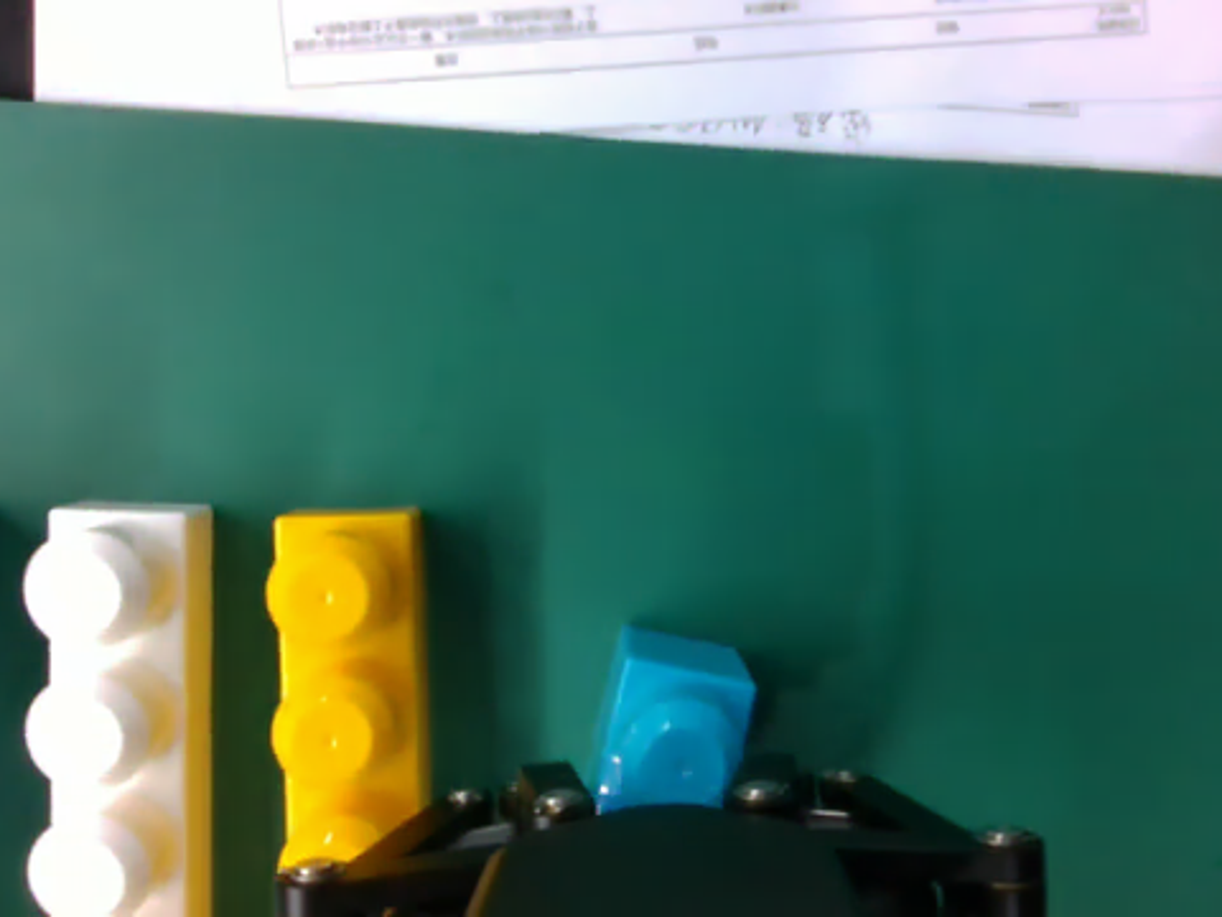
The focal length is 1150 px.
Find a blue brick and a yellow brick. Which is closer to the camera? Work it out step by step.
Blue brick: pixel (675, 711), depth ≈ 21.8 cm
Yellow brick: pixel (347, 574), depth ≈ 25.9 cm
Compare the depths: 21.8 < 25.9
Closer: blue brick
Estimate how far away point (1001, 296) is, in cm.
30.1
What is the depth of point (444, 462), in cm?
29.5
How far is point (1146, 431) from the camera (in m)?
0.31
